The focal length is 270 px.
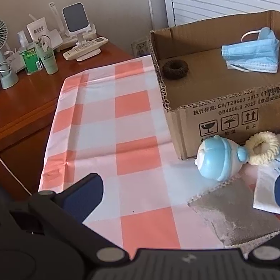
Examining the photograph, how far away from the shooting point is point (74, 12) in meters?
0.666

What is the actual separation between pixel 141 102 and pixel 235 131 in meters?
0.171

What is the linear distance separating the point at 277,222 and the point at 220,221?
53 millimetres

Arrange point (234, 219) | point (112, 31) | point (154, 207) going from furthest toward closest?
point (112, 31)
point (154, 207)
point (234, 219)

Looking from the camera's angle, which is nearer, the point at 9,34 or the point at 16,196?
the point at 16,196

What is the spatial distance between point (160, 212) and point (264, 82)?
0.775ft

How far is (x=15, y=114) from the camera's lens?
22.83 inches

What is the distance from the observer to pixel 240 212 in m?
0.218

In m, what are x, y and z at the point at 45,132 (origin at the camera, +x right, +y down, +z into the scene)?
(-0.228, -0.014, 0.612)

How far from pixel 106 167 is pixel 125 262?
0.267 meters

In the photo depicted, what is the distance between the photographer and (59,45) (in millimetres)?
766

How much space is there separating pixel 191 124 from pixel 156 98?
151 mm

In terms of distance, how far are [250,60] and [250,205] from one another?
0.750 ft

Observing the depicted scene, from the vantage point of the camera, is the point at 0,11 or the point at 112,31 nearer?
the point at 0,11

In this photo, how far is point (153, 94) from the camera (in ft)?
1.362

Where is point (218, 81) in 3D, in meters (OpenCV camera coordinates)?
(0.116, -0.087, 0.375)

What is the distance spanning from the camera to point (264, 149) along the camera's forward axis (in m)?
0.266

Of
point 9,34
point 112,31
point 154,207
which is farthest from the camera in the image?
point 112,31

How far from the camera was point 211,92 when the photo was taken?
357 millimetres

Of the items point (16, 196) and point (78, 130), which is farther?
point (16, 196)

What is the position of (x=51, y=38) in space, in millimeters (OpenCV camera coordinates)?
(-297, -314, 785)

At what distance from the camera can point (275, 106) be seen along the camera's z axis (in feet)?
0.855

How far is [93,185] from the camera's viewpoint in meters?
0.134
